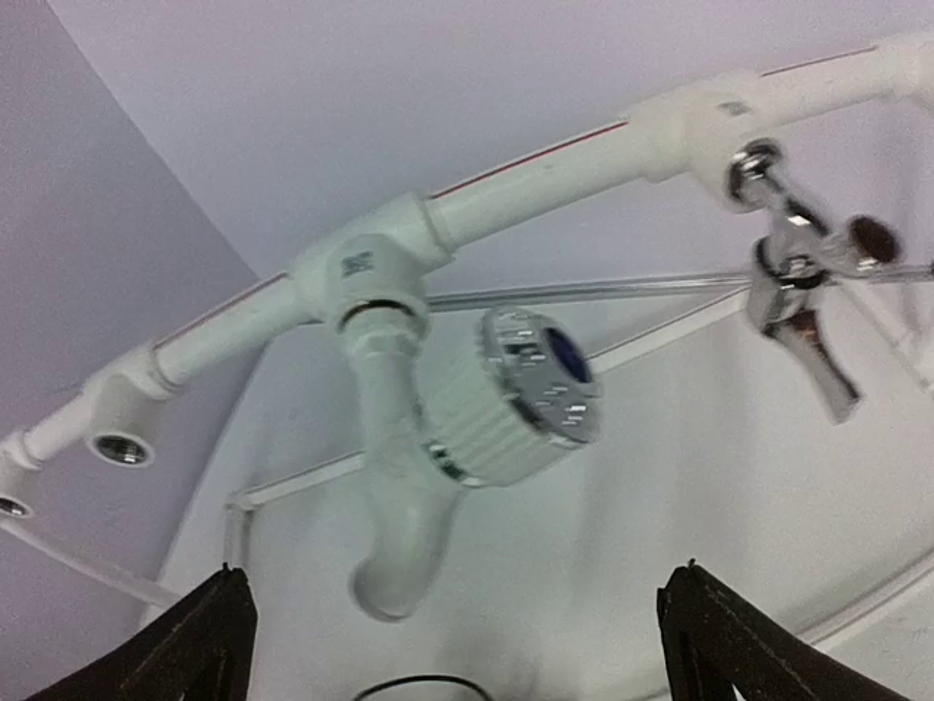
### From the tips of the fingers, how far forward along the approach axis is the rail @ [543, 173] (inches)?
5.1 inches

### How much space is there between your fingertips and the white faucet @ [438, 438] (inches)?
2.0 inches

### How far left or right should I steer the arm to line up with the silver faucet @ [796, 286] (inches)?
4.8 inches right

### How much more forward travel do the fingers need to be level with the silver faucet @ [796, 286] (inches)?
3.4 inches

### Do you need to move left to be aligned with the rail @ [543, 173]?
no

